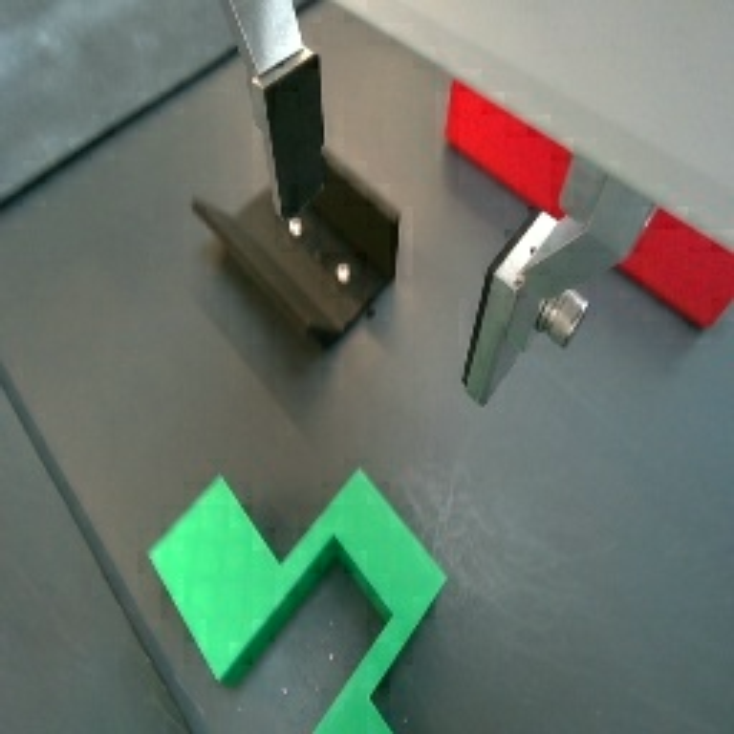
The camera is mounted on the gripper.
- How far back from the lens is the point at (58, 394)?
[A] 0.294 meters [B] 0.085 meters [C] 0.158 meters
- A
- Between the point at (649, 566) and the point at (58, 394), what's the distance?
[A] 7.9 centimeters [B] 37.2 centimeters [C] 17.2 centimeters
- B
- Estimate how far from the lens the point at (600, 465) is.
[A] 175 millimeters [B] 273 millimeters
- B
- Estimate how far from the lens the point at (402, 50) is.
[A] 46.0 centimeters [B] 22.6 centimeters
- A
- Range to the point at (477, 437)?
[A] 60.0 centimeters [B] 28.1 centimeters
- B
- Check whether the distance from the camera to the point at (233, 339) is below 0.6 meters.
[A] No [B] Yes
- B
